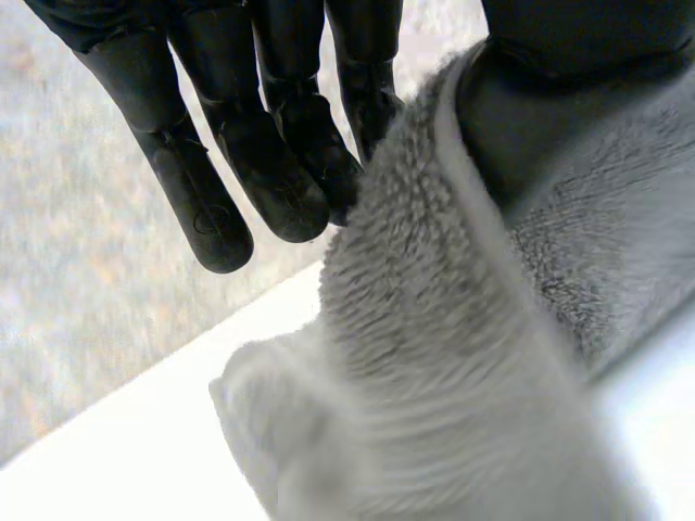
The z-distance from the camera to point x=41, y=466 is 0.48 meters.
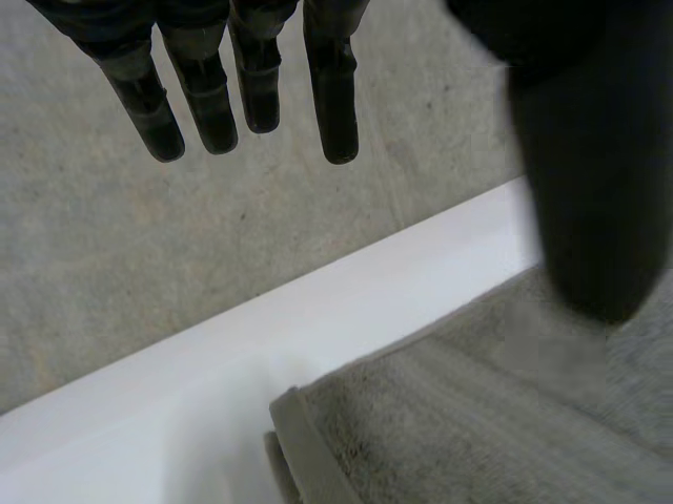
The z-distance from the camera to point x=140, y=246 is 0.47 meters.
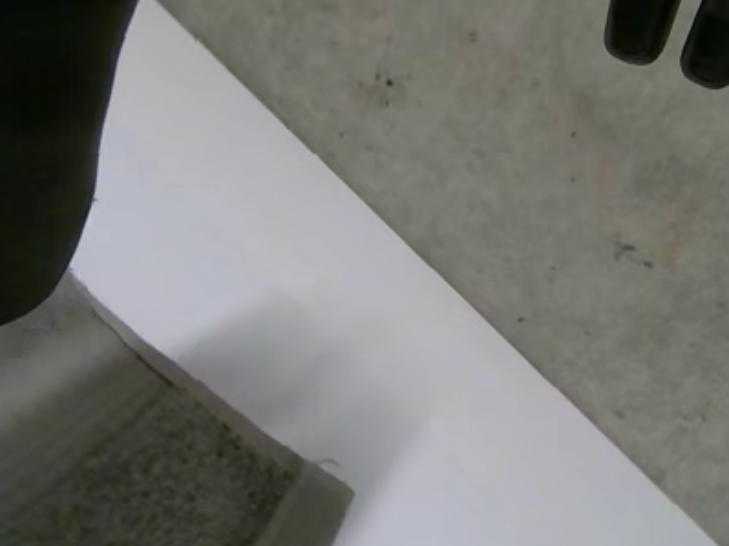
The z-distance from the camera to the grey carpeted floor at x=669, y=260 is 0.47 meters.
